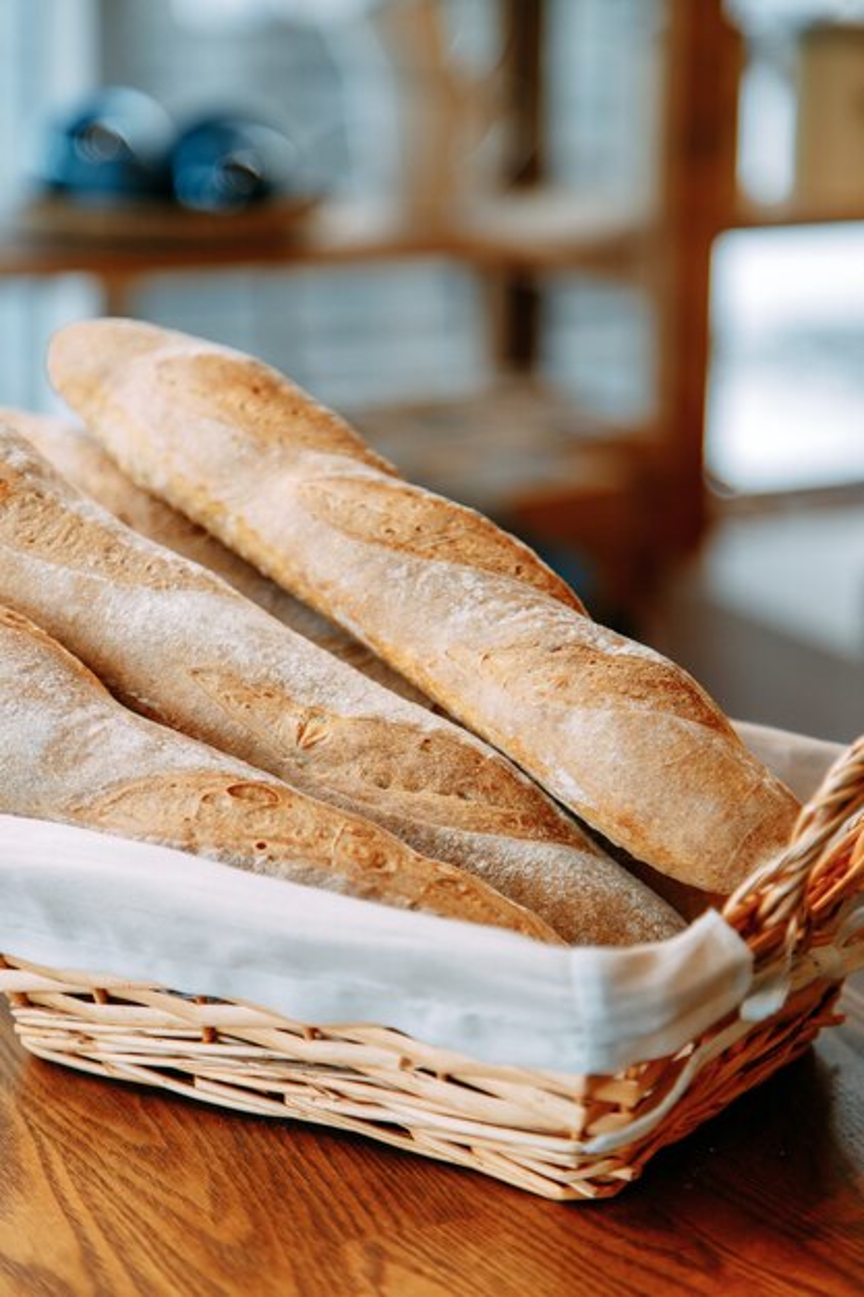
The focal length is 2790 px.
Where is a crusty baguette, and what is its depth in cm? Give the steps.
Pixel: (429, 593)
Opposite edges: (63, 332), (778, 848)
Size in pixels = sqrt((778 - 63)^2 + (848 - 332)^2) = 882 px
Physical size ≈ 36.0 cm
Distance from the camera = focal length * physical size / size in pixels = 2790 * 36.0 / 882 = 113.9 cm
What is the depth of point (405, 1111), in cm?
98.0
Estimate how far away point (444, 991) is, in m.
0.934
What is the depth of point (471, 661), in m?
1.097
